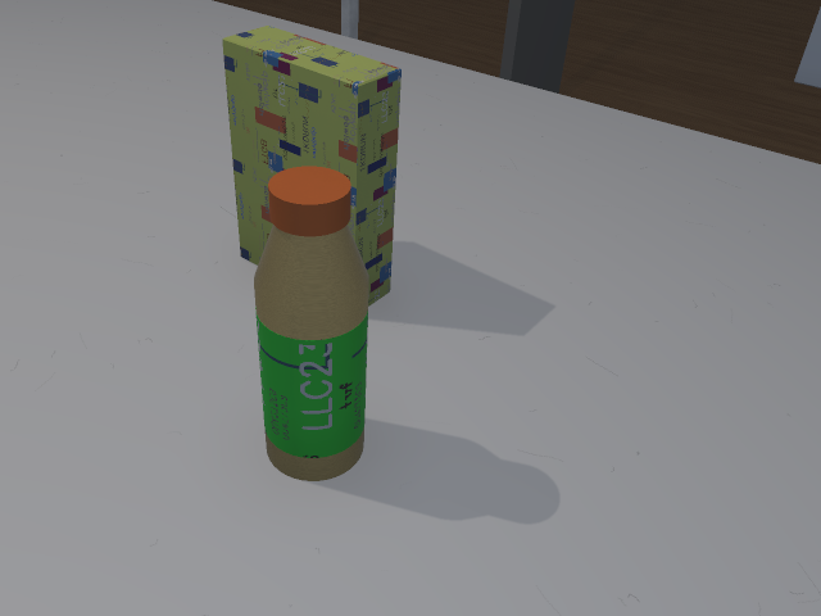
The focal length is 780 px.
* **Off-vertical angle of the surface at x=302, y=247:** 20 degrees
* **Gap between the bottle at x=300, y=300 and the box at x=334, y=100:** 7.6 centimetres
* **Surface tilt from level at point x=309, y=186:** 0 degrees
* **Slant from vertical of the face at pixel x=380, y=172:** 0 degrees
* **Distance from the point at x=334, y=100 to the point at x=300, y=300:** 13.1 centimetres
